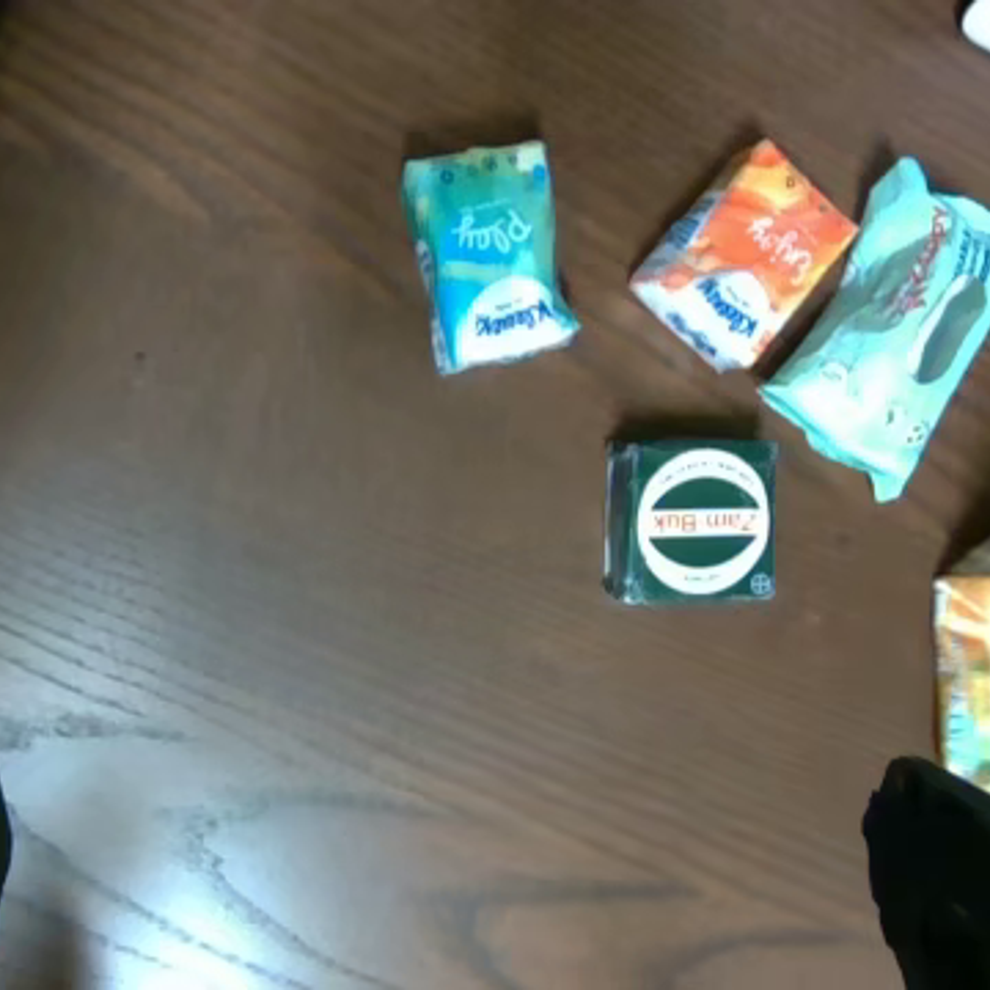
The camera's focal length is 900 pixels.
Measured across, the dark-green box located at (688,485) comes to 6.6 centimetres.
